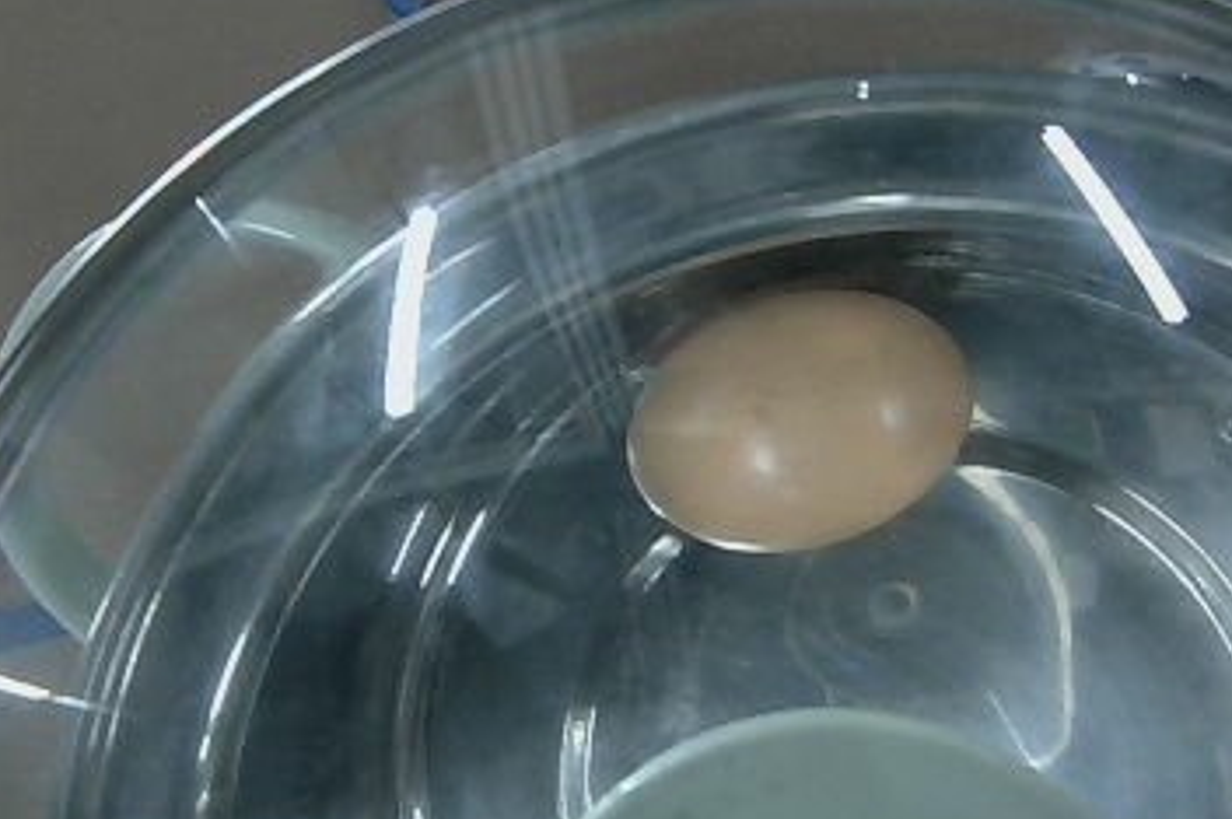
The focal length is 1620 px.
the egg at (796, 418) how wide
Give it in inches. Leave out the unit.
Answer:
2.2
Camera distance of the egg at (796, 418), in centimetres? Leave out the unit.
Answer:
26.0
